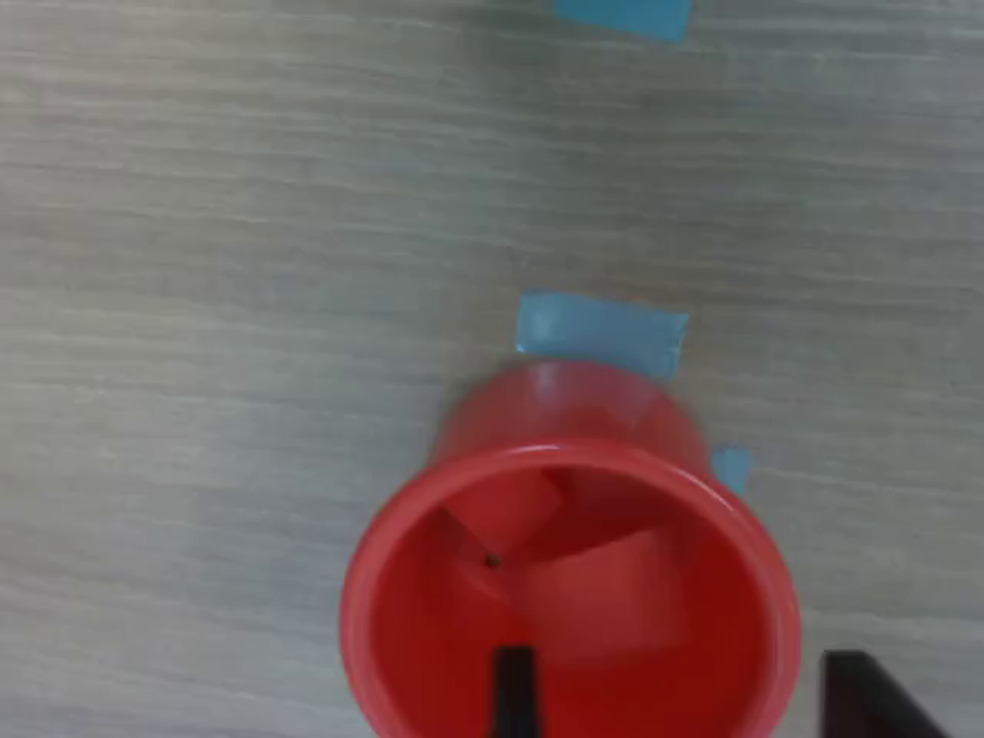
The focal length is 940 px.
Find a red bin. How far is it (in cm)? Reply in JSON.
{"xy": [569, 526], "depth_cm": 26.1}
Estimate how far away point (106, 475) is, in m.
0.276
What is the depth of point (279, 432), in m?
0.266
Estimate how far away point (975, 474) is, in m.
0.253
